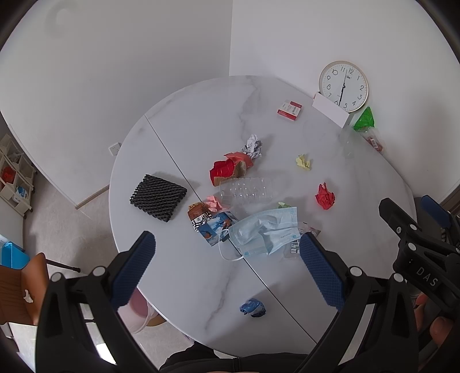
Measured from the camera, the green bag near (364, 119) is 58.0 cm away.
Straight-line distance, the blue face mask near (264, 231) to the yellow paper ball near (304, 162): 26.5 cm.
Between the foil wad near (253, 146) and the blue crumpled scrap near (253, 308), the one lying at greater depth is the foil wad.
